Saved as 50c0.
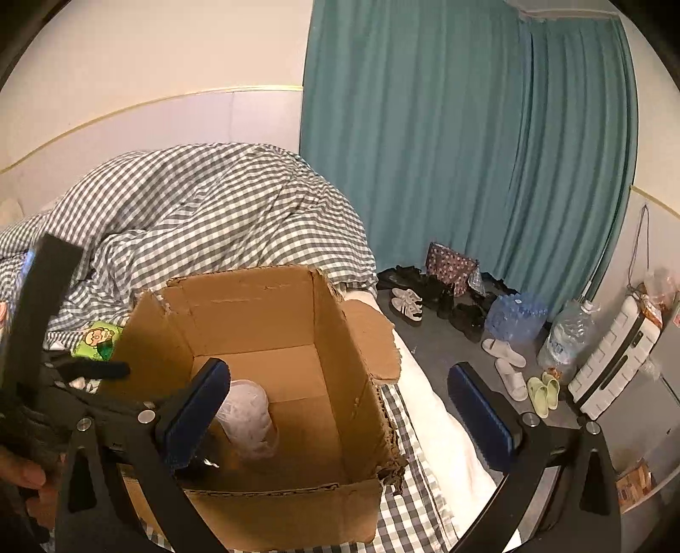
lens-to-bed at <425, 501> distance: 21.0cm
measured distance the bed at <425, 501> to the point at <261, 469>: 19.4cm
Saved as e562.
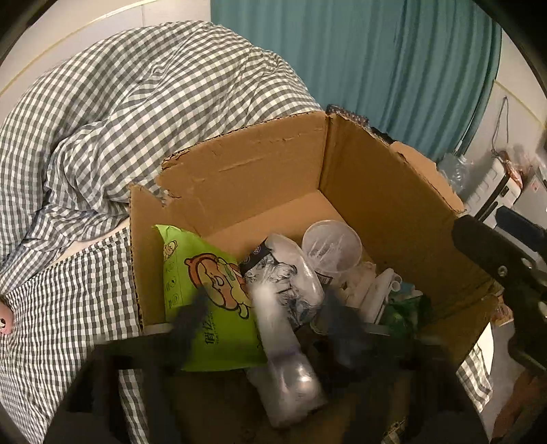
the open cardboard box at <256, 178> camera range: 26.9cm
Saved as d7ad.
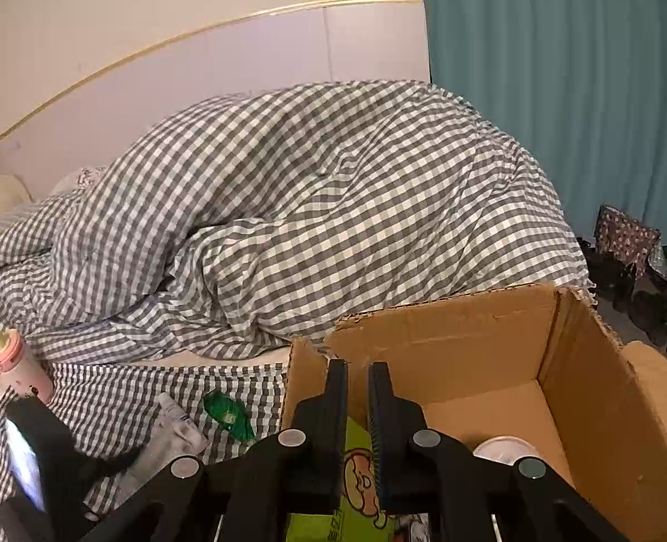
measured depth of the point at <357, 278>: 37.4cm
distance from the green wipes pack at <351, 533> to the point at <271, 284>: 26.4cm
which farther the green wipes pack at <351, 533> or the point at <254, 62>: the point at <254, 62>
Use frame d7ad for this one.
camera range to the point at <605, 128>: 109.0cm
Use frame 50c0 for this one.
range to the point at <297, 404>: 32.8cm
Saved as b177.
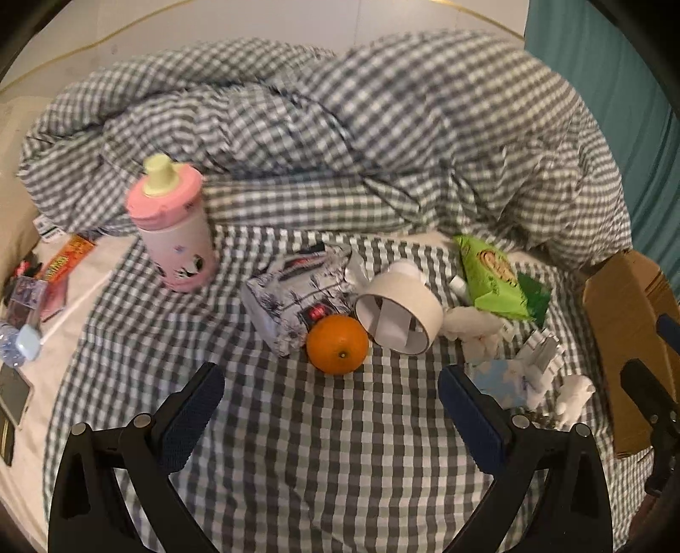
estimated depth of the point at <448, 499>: 16.2cm
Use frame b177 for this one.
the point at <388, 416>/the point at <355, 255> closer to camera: the point at <388, 416>
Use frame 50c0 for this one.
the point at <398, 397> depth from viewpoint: 33.8cm
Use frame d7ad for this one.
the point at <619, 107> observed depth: 101.2cm
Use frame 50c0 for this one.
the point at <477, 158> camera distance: 142.8cm
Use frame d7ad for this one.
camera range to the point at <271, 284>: 37.5cm
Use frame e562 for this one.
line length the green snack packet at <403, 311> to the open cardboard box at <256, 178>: 22.9cm
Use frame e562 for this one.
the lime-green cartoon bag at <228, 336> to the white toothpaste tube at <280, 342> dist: 3.9cm
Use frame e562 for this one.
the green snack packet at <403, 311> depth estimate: 14.8cm
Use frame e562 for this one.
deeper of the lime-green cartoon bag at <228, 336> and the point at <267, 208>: the point at <267, 208>
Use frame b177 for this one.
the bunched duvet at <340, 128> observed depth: 24.4cm
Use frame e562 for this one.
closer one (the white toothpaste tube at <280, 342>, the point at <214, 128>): the white toothpaste tube at <280, 342>
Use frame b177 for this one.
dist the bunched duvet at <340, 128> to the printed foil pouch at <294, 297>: 18.8cm
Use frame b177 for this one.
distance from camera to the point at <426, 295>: 20.8cm
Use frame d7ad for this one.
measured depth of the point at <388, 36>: 94.7cm
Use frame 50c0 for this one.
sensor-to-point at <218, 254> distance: 41.1cm
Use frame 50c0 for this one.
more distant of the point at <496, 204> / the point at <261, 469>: the point at <496, 204>
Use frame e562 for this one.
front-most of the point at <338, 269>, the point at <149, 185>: the point at <338, 269>
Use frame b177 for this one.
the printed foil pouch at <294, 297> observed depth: 25.1cm
